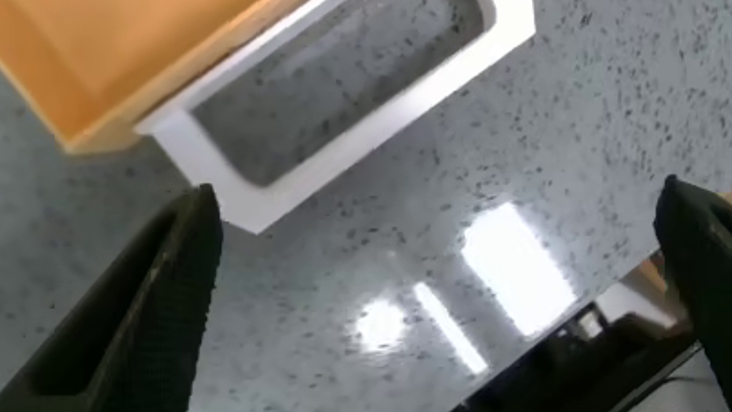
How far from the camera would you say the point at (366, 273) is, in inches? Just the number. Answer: 10.2
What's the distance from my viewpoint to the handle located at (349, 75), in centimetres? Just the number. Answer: 25.2
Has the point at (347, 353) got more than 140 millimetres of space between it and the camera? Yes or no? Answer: Yes
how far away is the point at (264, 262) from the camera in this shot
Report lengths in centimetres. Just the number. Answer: 25.6
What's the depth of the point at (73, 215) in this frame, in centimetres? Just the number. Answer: 24.7
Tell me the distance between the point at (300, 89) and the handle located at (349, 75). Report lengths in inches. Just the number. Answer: 0.9
